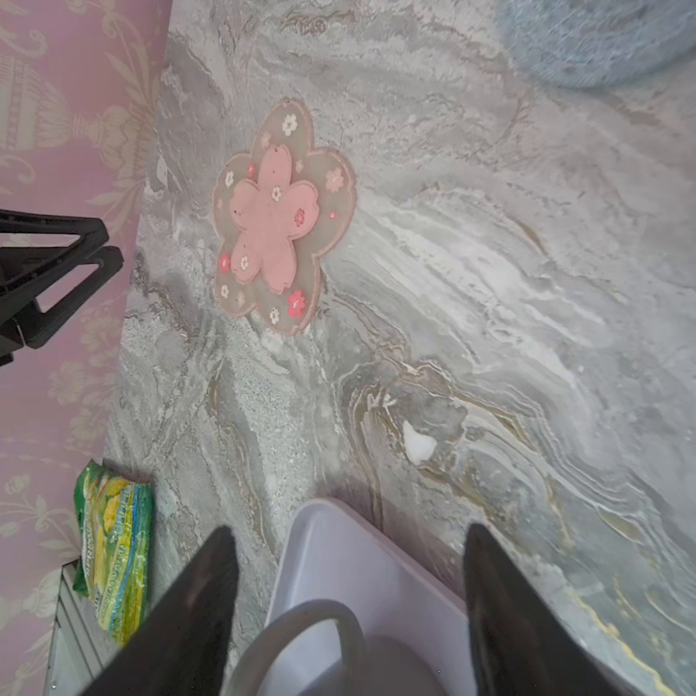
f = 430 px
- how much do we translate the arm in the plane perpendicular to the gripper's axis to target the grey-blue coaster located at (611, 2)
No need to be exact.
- You'd go 4 inches to the right and 4 inches up.
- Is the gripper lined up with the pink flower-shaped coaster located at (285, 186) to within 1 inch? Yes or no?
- No.
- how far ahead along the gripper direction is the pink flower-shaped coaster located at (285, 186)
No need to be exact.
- Looks like 10 inches.
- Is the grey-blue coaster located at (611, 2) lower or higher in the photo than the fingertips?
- The grey-blue coaster located at (611, 2) is higher in the photo.
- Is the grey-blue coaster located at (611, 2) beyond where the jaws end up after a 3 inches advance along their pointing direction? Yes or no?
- Yes.
